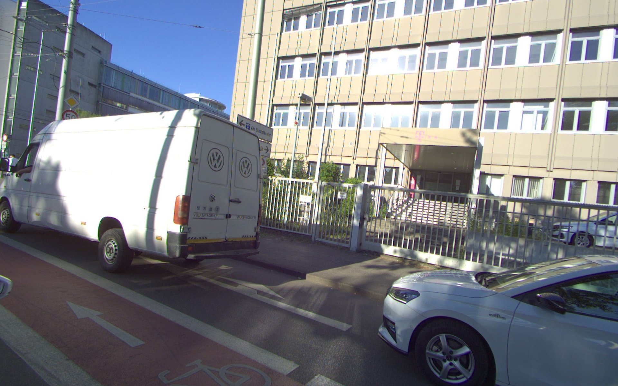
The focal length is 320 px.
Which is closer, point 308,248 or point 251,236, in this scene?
point 251,236

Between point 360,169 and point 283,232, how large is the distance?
64.1 ft

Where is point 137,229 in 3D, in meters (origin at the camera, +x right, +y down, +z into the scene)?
(-2.59, 0.40, 4.77)

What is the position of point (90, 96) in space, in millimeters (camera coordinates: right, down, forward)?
(-40137, -18532, 58054)

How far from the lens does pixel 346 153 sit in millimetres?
28185

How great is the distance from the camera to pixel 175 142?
15.2ft

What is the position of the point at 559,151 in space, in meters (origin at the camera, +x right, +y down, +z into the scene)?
(16.97, -3.26, 21.65)

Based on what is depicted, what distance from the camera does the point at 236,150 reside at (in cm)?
533

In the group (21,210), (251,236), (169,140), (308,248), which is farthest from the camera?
(308,248)

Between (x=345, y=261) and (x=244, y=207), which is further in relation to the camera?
(x=345, y=261)

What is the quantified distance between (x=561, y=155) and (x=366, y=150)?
13.6 metres

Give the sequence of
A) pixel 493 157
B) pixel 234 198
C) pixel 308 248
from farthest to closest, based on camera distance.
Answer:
1. pixel 493 157
2. pixel 308 248
3. pixel 234 198

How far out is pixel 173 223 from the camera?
4.43 metres

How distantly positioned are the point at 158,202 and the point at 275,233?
678 cm

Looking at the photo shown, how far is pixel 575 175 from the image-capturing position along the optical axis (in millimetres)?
21113

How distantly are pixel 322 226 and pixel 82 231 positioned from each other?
7.89 meters

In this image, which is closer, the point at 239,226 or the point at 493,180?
the point at 239,226

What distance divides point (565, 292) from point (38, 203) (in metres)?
8.36

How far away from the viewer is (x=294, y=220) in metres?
11.3

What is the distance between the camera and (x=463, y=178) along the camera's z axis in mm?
24477

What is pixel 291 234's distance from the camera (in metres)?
11.3

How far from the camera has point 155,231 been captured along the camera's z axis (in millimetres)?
4555

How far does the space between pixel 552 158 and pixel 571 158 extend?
1053mm
